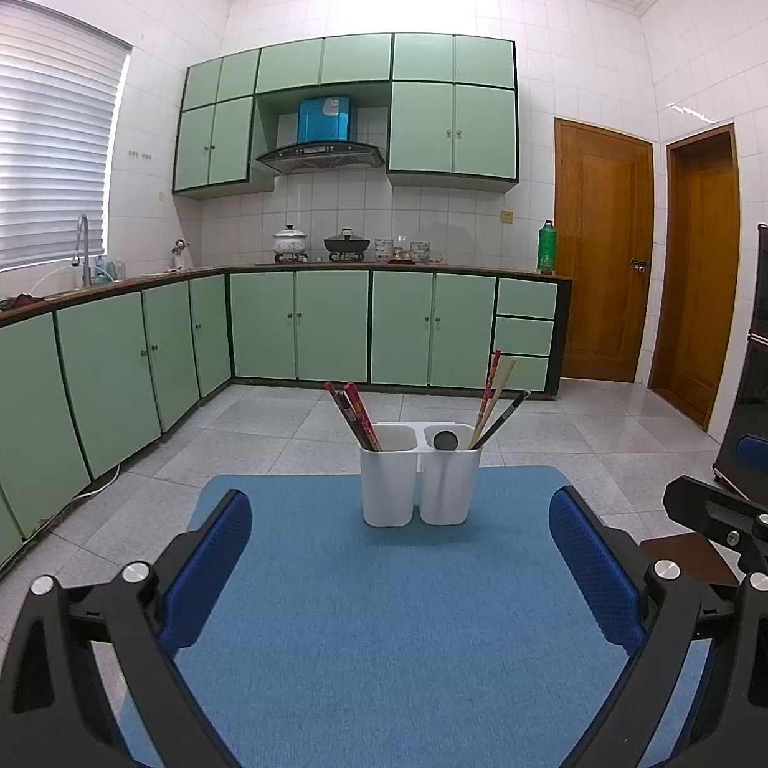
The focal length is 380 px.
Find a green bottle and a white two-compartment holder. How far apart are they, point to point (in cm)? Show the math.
Green bottle: pixel (547, 235), depth ≈ 210.7 cm
White two-compartment holder: pixel (391, 468), depth ≈ 44.0 cm
Difference across the image ≈ 136.4 cm
Depth difference = 210.7 - 44.0 = 166.7 cm
Straight-line distance = √(difference across the image² + depth difference²) = √(136.4² + 166.7²) = 215.4 cm
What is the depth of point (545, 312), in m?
2.113
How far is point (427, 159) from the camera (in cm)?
195.7
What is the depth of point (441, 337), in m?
2.221
